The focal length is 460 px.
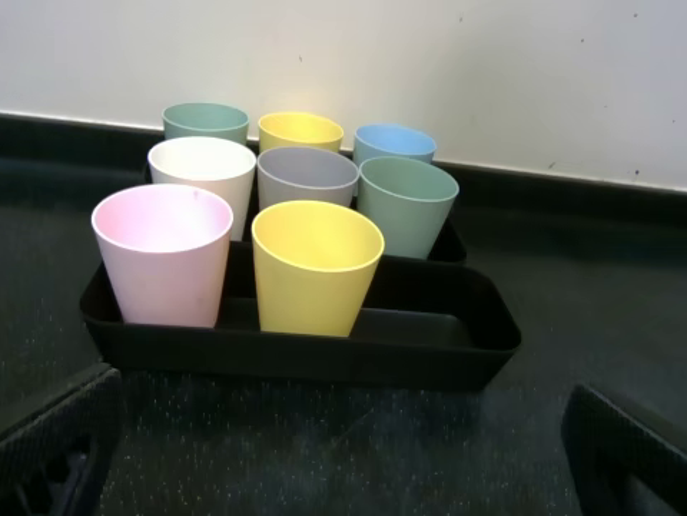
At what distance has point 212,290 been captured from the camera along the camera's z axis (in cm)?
27.3

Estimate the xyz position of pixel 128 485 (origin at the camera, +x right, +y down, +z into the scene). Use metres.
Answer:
(-0.104, 0.110, 0.217)

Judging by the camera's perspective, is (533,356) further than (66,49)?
No

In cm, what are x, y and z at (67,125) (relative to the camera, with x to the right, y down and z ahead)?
(-29.5, -14.2, 47.9)

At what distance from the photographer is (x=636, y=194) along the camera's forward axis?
0.587 meters

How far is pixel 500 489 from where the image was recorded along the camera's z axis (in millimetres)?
251

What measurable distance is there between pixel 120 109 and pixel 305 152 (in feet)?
0.858

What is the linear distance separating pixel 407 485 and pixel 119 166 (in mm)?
438

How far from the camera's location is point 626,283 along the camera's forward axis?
1.530ft

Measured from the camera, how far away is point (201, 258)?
24.5 cm

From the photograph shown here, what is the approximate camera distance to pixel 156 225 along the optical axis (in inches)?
11.21

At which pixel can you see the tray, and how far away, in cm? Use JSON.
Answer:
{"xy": [299, 356], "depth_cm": 27.2}

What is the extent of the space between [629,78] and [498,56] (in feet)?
0.507

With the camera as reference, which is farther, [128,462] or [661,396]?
[661,396]

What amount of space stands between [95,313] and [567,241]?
1.559 ft

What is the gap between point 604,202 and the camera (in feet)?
1.923

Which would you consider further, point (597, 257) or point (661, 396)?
point (597, 257)

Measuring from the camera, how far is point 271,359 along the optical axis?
0.272 meters
